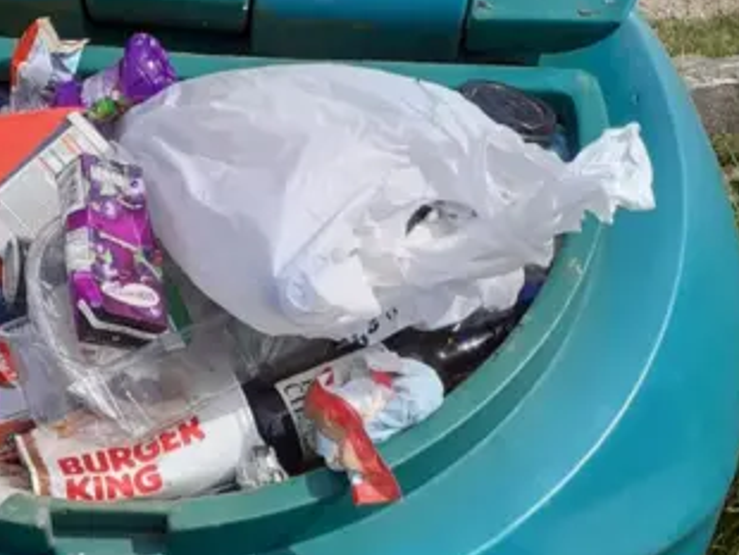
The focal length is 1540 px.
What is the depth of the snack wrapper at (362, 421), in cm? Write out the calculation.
Endpoints: (420, 360), (355, 503)
Physical size: about 11.8 cm
Size in the image = sqrt((420 - 355)^2 + (503 - 360)^2) = 157 px
Distance = focal length * physical size / size in the image = 1540 * 11.8 / 157 = 115.7 cm
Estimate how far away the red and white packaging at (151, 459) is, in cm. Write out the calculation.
Endpoints: (29, 481), (259, 434)
Physical size: about 17.9 cm
Size in the image = sqrt((259 - 29)^2 + (481 - 434)^2) = 235 px
Distance = focal length * physical size / size in the image = 1540 * 17.9 / 235 = 117.3 cm
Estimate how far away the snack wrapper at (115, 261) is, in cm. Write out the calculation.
Endpoints: (101, 155), (120, 345)
Physical size: about 15.2 cm
Size in the image = sqrt((120 - 101)^2 + (345 - 155)^2) = 191 px
Distance = focal length * physical size / size in the image = 1540 * 15.2 / 191 = 122.6 cm
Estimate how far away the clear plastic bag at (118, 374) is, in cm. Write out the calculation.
Endpoints: (58, 220), (58, 418)
Physical size: about 15.8 cm
Size in the image = 418 - 220 = 198 px
Distance = focal length * physical size / size in the image = 1540 * 15.8 / 198 = 122.9 cm
